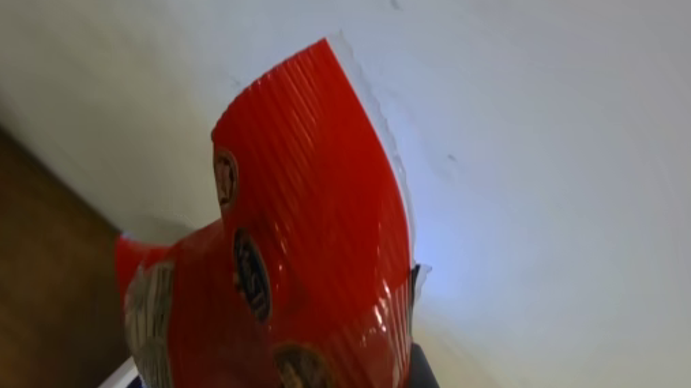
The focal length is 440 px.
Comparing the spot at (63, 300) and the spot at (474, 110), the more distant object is the spot at (63, 300).
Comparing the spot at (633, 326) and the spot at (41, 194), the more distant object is the spot at (41, 194).
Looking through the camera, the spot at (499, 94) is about 0.186 m away.
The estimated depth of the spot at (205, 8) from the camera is 0.207 m.
